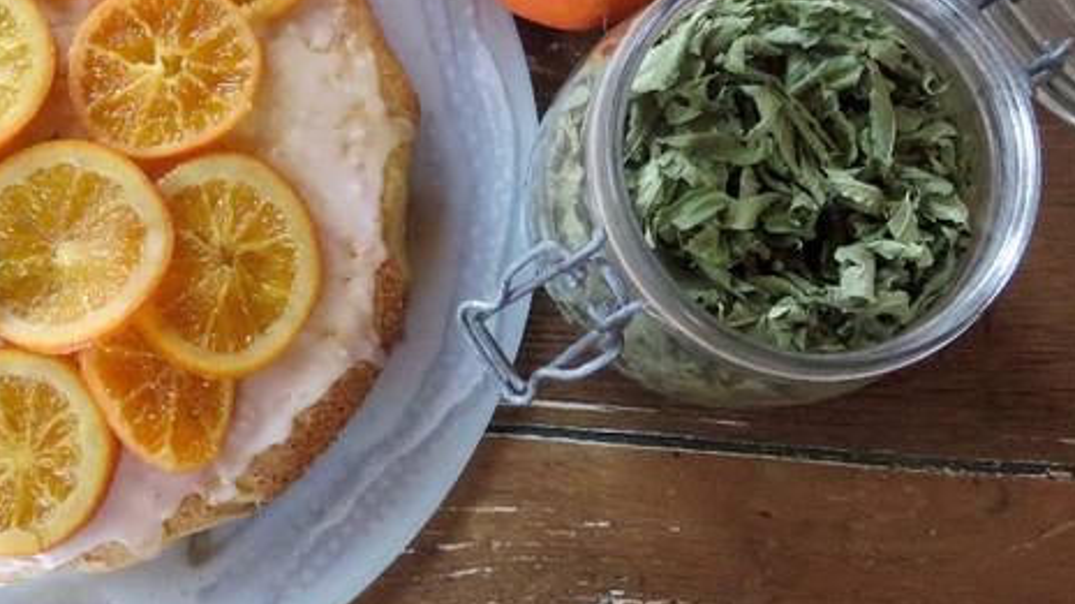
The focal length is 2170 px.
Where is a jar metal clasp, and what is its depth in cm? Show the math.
Pixel: (528, 285)
Edges: (484, 359), (618, 276)
Span in the image = sqrt((618 - 484)**2 + (359 - 276)**2) = 158 px
True span ~ 4.1 cm
Depth = focal length * true span / span in the image = 2170 * 4.1 / 158 = 56.3 cm
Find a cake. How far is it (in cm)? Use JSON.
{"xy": [292, 126], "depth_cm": 59.7}
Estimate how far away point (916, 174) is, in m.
0.547
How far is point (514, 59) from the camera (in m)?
0.638
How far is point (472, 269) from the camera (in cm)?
63.9
